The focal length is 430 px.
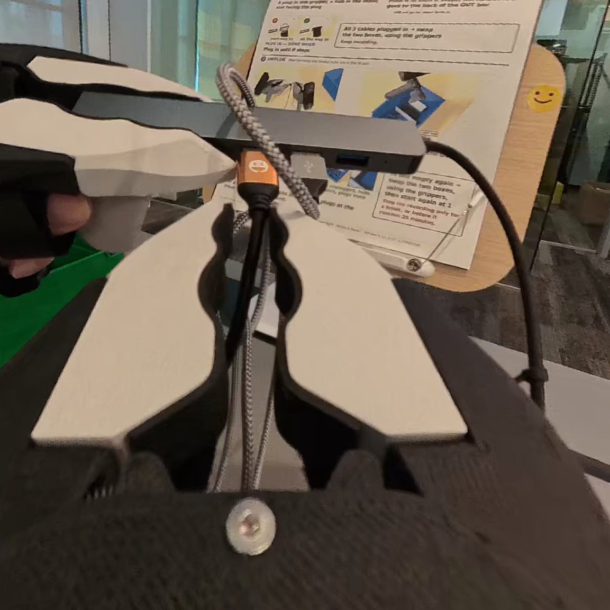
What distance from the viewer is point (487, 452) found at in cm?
7.0

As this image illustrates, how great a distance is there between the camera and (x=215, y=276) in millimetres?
98

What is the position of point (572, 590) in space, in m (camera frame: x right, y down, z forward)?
(0.029, 0.031, 0.059)

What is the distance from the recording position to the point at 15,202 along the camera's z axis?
0.13 m

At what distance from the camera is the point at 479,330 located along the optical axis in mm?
2203

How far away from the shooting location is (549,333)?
226.9 centimetres

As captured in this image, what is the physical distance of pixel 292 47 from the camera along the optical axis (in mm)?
441

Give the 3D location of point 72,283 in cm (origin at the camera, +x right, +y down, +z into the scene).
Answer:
(-23.4, -2.6, 40.0)

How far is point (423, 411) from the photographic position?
0.07 meters

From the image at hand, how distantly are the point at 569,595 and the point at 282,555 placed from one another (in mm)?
33

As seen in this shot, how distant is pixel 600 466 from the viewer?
1.395 feet

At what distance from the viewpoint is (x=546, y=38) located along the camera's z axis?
3.73m

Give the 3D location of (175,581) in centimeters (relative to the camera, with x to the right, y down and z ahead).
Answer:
(-1.5, 2.8, 5.1)
